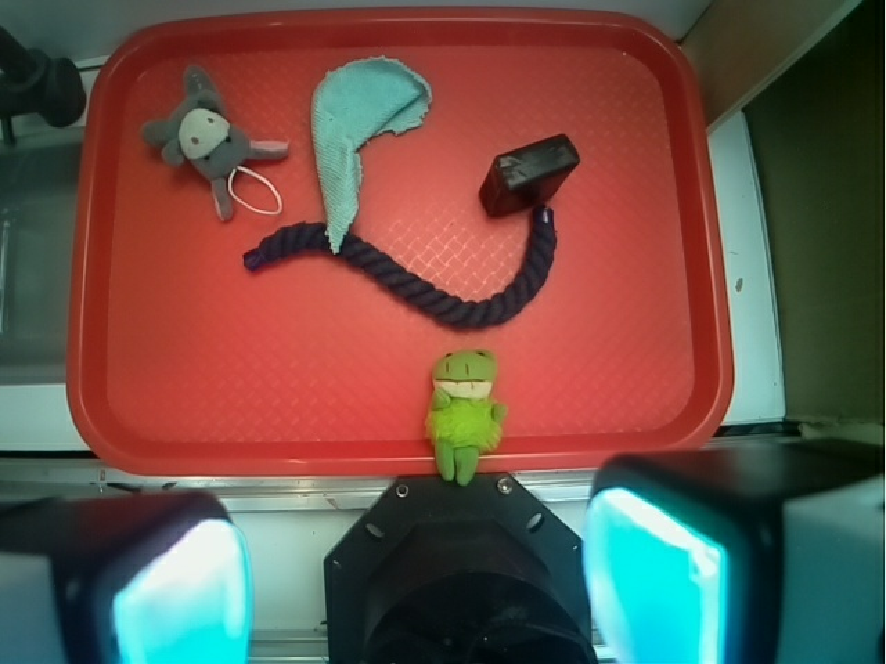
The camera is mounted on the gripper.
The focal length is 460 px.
> What would you say the width of the green frog plush at x=465, y=418 is? Tell me briefly.
Maybe 4.3 cm.
> What's the span of the green frog plush at x=465, y=418 along its longest direction? Tell me briefly.
I make the green frog plush at x=465, y=418 about 7.6 cm.
> Can you tell how far the green frog plush at x=465, y=418 is from the camera? Tell me briefly.
Maybe 25.2 cm.
